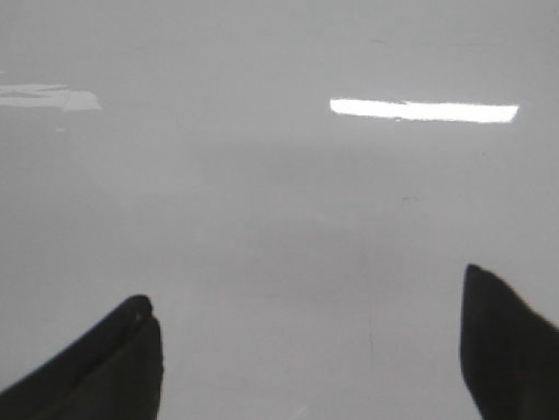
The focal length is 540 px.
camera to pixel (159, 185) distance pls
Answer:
Around 0.374 meters.
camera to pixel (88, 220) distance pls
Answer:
Around 0.387 meters.
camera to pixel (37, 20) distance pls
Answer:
Around 0.373 meters.
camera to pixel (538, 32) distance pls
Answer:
Around 0.317 meters.
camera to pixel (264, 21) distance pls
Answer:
Around 0.347 meters.
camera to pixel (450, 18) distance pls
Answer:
Around 0.325 meters.
